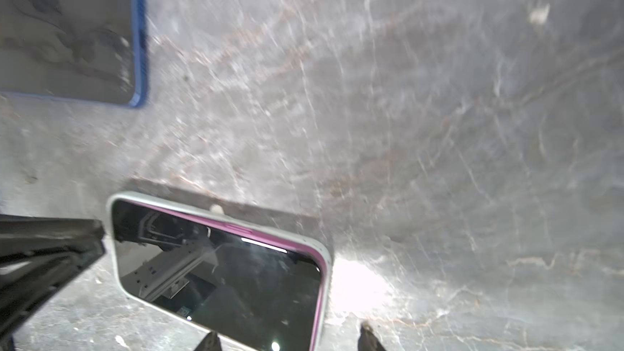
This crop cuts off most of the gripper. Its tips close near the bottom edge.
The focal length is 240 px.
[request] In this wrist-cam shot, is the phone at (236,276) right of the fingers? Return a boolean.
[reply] False
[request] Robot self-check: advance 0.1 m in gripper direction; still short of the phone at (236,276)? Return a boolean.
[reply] False
